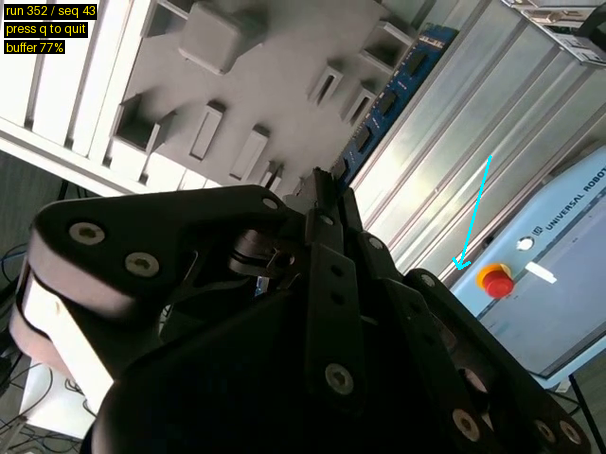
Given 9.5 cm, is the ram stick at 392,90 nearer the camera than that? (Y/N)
N
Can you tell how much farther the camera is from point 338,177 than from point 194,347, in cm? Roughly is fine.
9 cm
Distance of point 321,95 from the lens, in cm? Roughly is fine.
33 cm
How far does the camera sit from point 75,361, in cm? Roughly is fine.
7 cm
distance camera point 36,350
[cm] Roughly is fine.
9 cm
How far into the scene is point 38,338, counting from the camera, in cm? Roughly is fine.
8 cm
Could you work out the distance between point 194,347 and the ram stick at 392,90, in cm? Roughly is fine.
12 cm
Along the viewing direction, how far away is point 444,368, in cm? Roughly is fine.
8 cm
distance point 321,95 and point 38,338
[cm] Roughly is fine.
29 cm
